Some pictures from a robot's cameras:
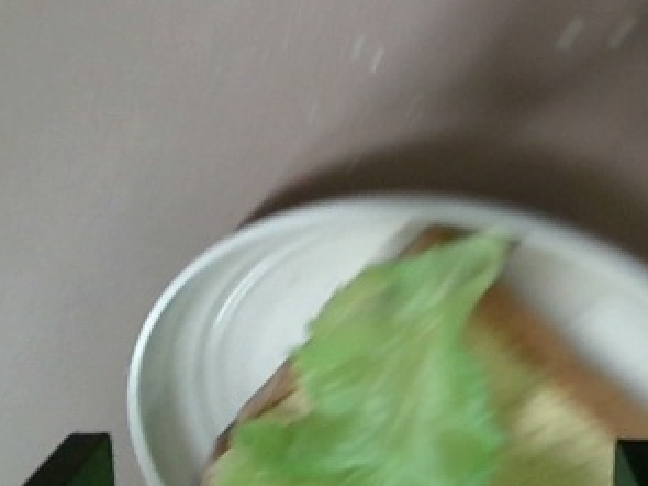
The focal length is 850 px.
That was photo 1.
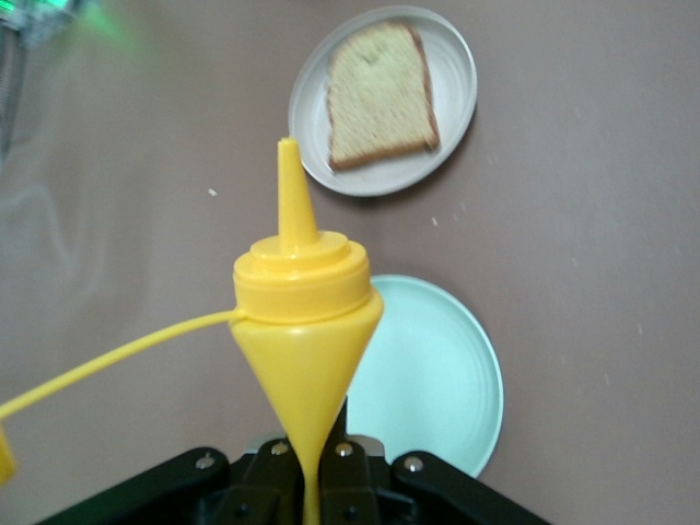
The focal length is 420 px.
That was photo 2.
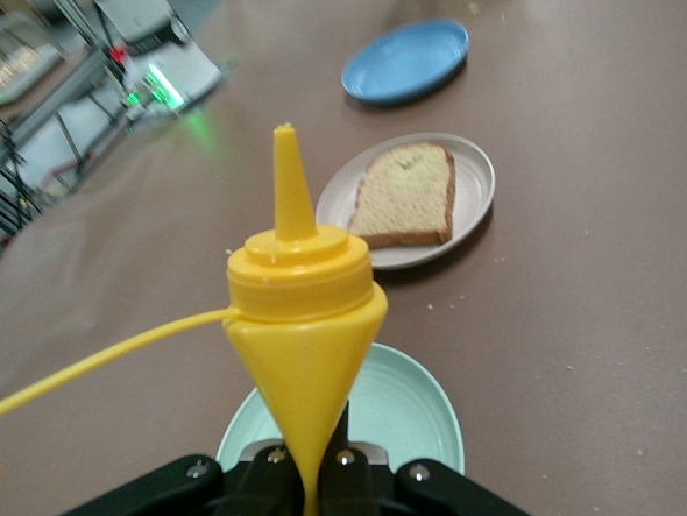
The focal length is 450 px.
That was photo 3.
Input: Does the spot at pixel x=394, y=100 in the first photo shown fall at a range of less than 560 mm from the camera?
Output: Yes
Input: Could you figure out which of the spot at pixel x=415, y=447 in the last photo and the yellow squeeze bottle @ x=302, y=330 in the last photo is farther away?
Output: spot at pixel x=415, y=447 in the last photo
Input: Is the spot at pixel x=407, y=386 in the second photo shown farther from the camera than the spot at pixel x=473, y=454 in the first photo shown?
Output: Yes
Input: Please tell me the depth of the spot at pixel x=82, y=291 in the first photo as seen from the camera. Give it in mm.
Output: 305
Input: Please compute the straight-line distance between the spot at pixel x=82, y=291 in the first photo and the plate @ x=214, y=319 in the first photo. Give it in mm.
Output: 57
